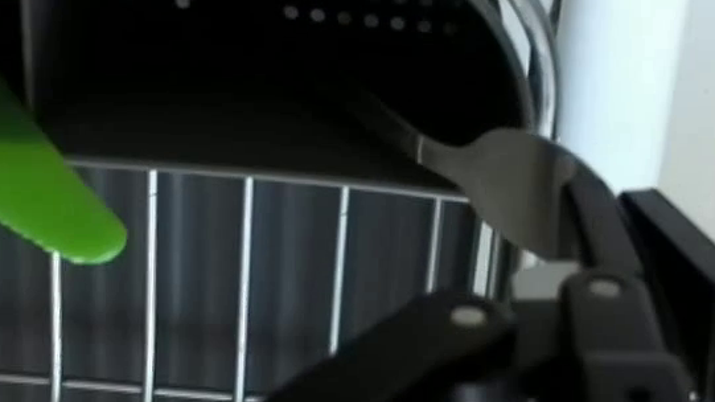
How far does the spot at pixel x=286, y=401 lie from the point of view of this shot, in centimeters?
10.7 cm

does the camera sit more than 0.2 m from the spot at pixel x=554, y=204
No

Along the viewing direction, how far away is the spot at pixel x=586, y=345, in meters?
0.111 m

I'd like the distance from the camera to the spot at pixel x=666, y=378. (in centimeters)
10.0 cm

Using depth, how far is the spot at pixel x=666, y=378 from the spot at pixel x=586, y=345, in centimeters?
1.3 cm

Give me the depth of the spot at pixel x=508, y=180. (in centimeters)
18.6 cm

